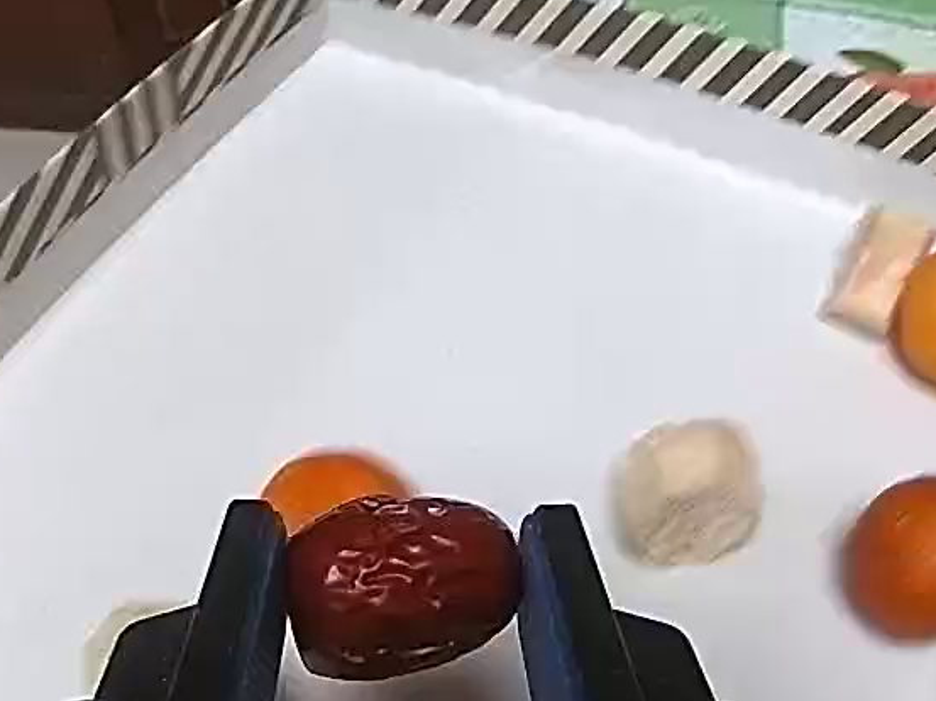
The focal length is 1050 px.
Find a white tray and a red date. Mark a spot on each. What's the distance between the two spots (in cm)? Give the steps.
White tray: at (442, 219), depth ≈ 26.9 cm
Red date: at (395, 586), depth ≈ 10.9 cm
Offset in the image plane ≈ 5.2 cm
Depth offset = 26.9 - 10.9 = 16.0 cm
Total distance = sqrt(offset in the image plane^2 + depth offset^2) = sqrt(5.2^2 + 16.0^2) = 16.8 cm
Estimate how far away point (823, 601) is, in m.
0.187
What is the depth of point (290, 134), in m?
0.294
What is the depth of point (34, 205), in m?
0.224
